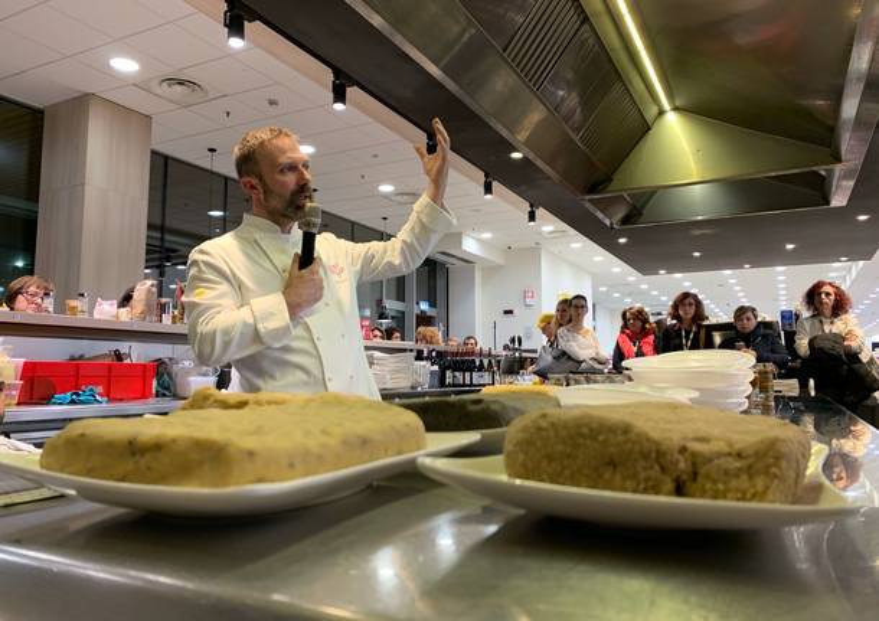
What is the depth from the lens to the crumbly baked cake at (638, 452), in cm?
49.3
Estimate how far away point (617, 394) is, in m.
1.18
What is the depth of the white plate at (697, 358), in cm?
183.5
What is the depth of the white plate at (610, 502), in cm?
44.7
